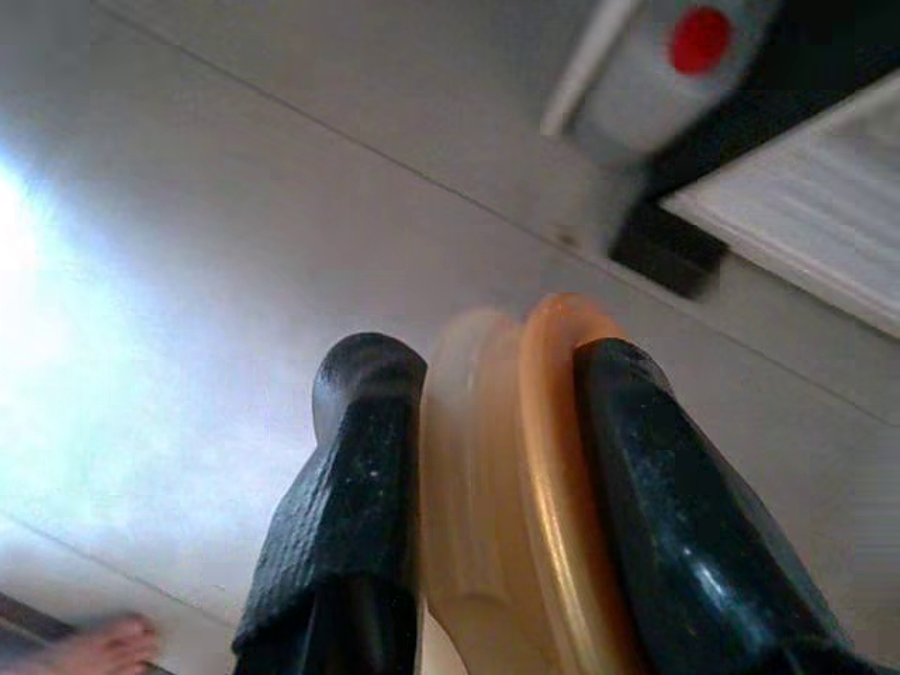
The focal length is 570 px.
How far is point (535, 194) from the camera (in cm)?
66.1
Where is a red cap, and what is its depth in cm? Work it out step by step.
Position in the image: (675, 63)
Edge pixels: (674, 29), (724, 54)
Span in the image = sqrt((724 - 674)^2 + (54 - 29)^2) = 56 px
Physical span: about 4.3 cm
Distance = focal length * physical span / span in the image = 570 * 4.3 / 56 = 43.8 cm
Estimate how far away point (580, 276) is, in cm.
66.3
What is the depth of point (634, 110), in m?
0.514
